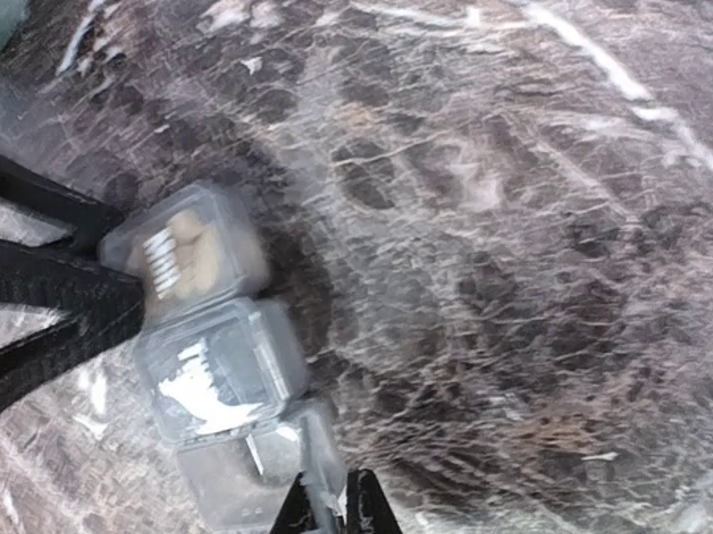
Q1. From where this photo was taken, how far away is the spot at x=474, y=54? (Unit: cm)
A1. Approximately 10.2 cm.

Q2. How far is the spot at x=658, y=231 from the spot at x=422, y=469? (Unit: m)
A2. About 0.084 m.

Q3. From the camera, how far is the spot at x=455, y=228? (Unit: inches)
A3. Maybe 4.1 in.

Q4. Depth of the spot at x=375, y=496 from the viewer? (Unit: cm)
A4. 8.0 cm, roughly.

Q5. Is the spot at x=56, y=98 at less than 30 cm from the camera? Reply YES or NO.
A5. YES

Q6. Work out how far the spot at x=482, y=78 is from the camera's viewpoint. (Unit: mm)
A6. It's roughly 102 mm from the lens.

